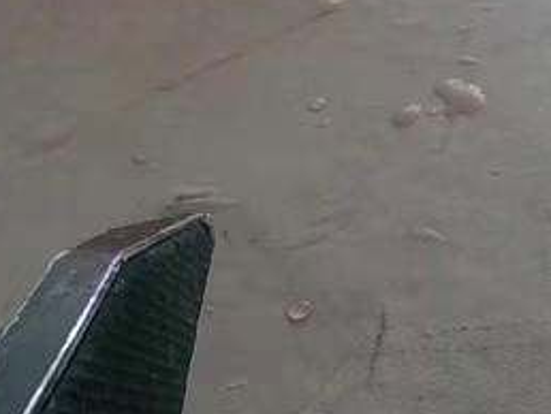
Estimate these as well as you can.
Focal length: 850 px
pixel column 92, row 146 camera depth: 163 mm
pixel column 353, row 257/pixel column 58, row 412 closer to camera: pixel column 58, row 412
estimated depth of pixel column 419, row 43: 147 mm
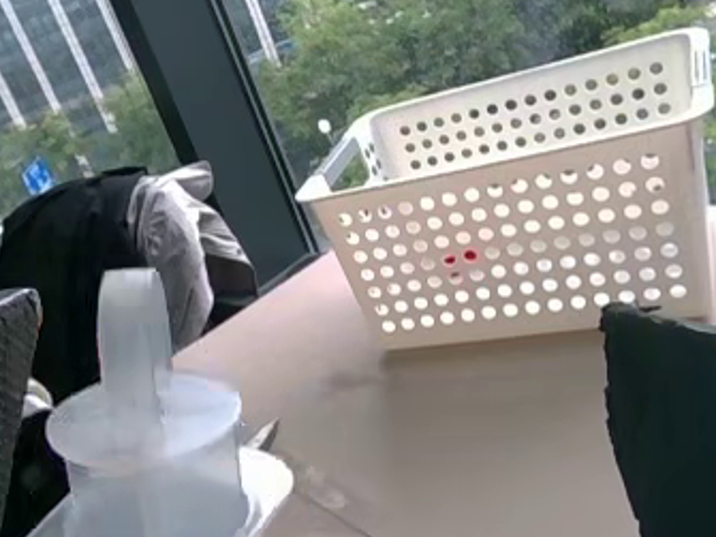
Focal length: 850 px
pixel column 210, row 13 camera depth: 1516 mm
pixel column 144, row 480/pixel column 637, row 420 closer to camera: pixel column 637, row 420
estimated depth of pixel column 496, row 298: 542 mm
